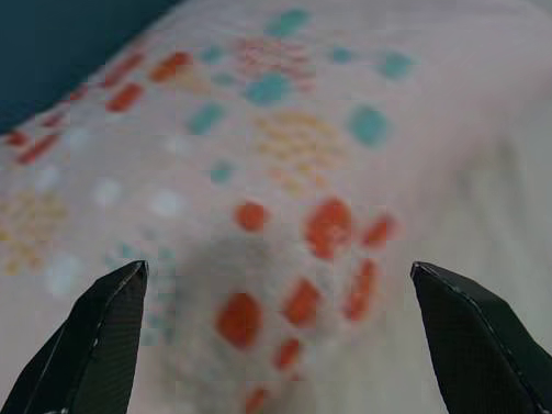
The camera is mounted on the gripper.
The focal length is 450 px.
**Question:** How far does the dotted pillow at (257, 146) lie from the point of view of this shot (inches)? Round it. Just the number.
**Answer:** 10

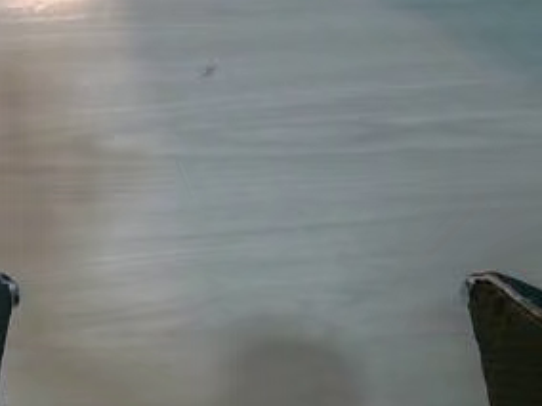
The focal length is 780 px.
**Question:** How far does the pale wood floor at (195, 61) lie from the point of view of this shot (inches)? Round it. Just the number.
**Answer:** 24

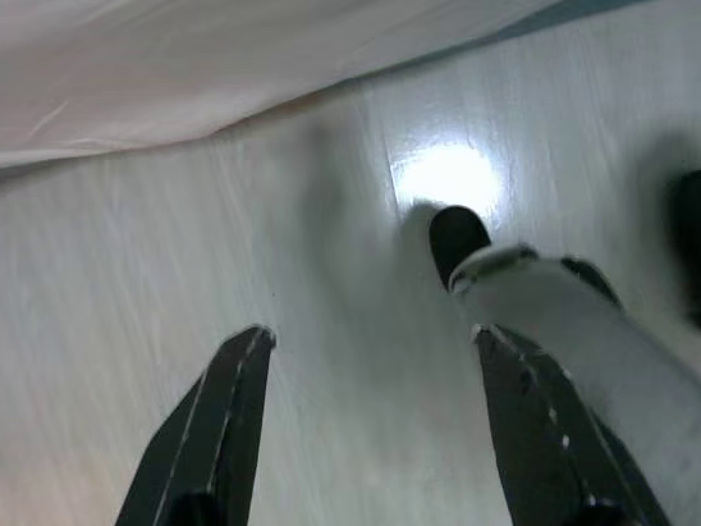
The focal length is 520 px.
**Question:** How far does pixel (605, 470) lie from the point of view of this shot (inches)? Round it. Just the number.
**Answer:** 3

